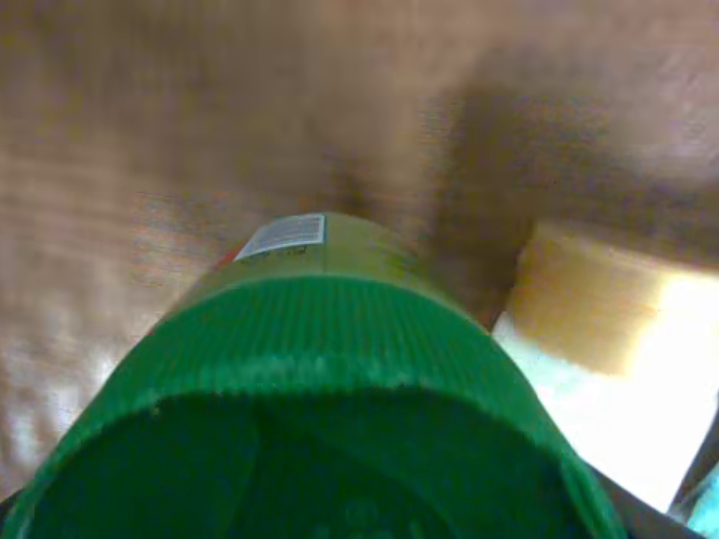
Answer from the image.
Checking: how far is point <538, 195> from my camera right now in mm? Estimated at 144 mm.
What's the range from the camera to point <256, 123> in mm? Point <256, 123> sits about 149 mm away.
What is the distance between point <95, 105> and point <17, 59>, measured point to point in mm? About 31 mm apart.
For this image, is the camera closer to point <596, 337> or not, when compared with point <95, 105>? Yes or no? yes
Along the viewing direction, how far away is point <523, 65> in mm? Maybe 136 mm.
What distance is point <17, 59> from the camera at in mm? Estimated at 153 mm.
